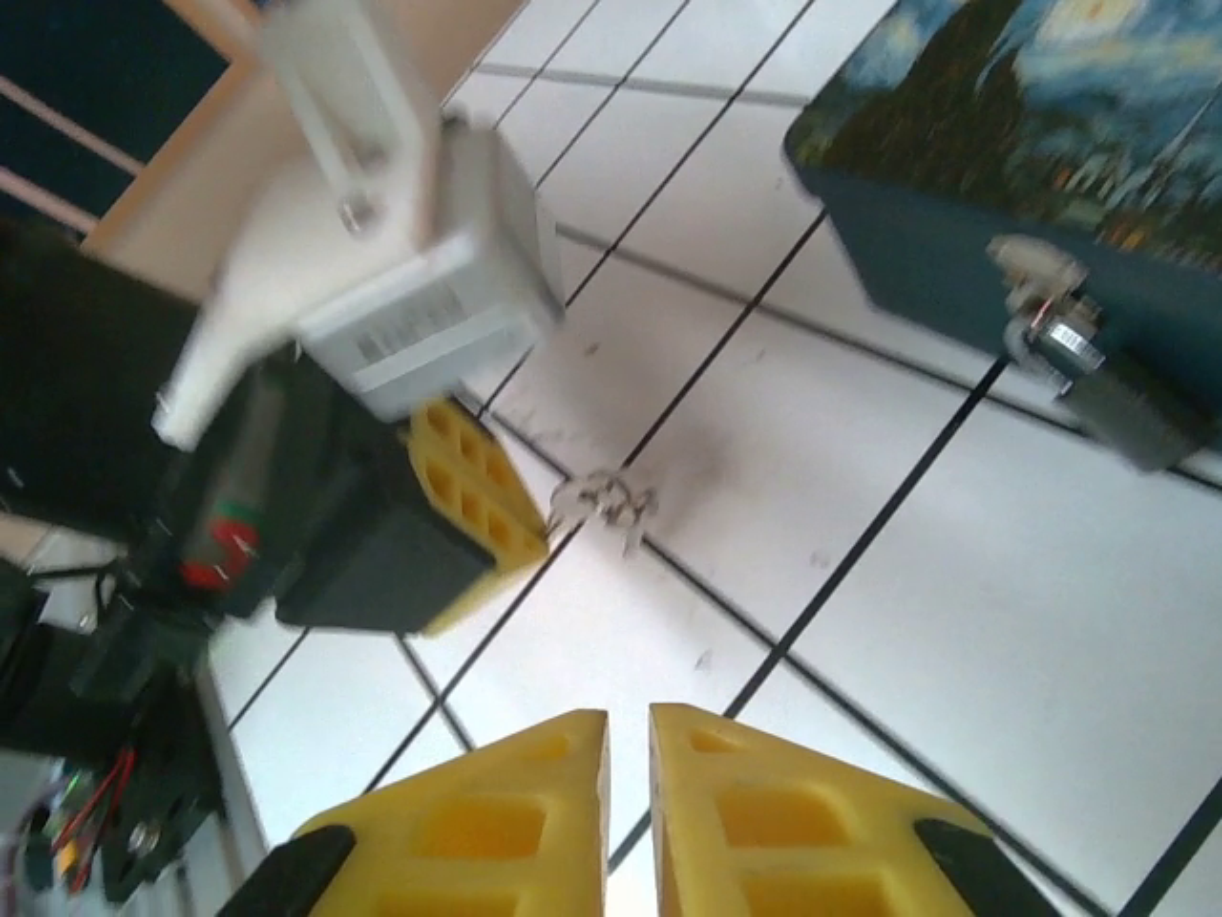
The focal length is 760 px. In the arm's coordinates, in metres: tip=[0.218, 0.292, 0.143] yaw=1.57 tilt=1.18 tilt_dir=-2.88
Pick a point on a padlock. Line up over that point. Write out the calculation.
Padlock: pixel (1127, 405)
Going straight down, the gripper lands at: (910, 877)
Gap right in the image ≈ 0.081 m
Gap up in the image ≈ 0.086 m
Image right, in the arm's axes = (cos(yaw), sin(yaw)) = (cos(1.57), sin(1.57)) = (0.001, 1.000)
Image up, in the arm's axes = (-sin(yaw), cos(yaw)) = (-1.000, 0.001)
Move = gap right × image right + gap up × image up = 0.081 × (0.001, 1.000) + 0.086 × (-1.000, 0.001) = (-0.086, 0.081) m
Goal = tip + move = (0.218, 0.292) + (-0.086, 0.081) = (0.132, 0.373) m
Length of the move = √((-0.086)² + 0.081²) = 0.118 m
Lined up to begin with (within 0.02 m)? 0.118 ≥ 0.02, so no
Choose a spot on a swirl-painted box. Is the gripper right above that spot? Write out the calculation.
Swirl-painted box: pixel (993, 172)
Going straight down, the gripper lands at: (910, 877)
Gap right in the image ≈ 0.072 m
Gap up in the image ≈ 0.129 m
Image right, in the arm's axes = (cos(yaw), sin(yaw)) = (cos(1.57), sin(1.57)) = (0.001, 1.000)
Image up, in the arm's axes = (-sin(yaw), cos(yaw)) = (-1.000, 0.001)
Move = gap right × image right + gap up × image up = 0.072 × (0.001, 1.000) + 0.129 × (-1.000, 0.001) = (-0.129, 0.072) m
Goal = tip + move = (0.218, 0.292) + (-0.129, 0.072) = (0.089, 0.364) m
Length of the move = √((-0.129)² + 0.072²) = 0.148 m
Lined up (within 0.02 m)? 0.148 ≥ 0.02, so no
